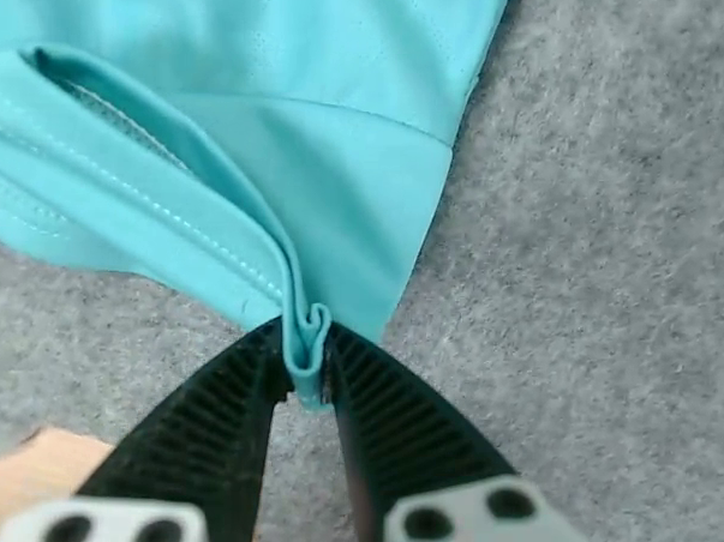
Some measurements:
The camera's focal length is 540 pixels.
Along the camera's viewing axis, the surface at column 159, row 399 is 18.6 cm out.
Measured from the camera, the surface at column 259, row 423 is 10.1 cm away.
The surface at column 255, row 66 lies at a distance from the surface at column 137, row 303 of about 8.3 cm.
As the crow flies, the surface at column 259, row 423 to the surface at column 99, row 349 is 10.3 cm.
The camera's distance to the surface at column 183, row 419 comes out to 9.6 cm.
